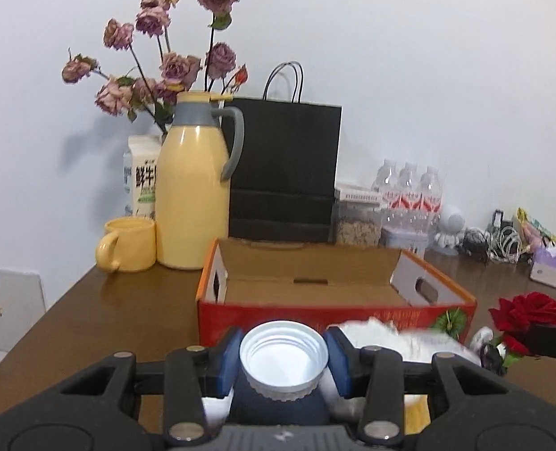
<question>Estimate the distance between the camera and pixel 163,6.</question>
<answer>Looks like 20.3 in.</answer>
<question>Guess how far pixel 37,246 is from the lens.</question>
<answer>Maybe 31.4 in.</answer>
<question>Range to pixel 300,194?</question>
<answer>Roughly 28.0 in from the viewpoint.</answer>
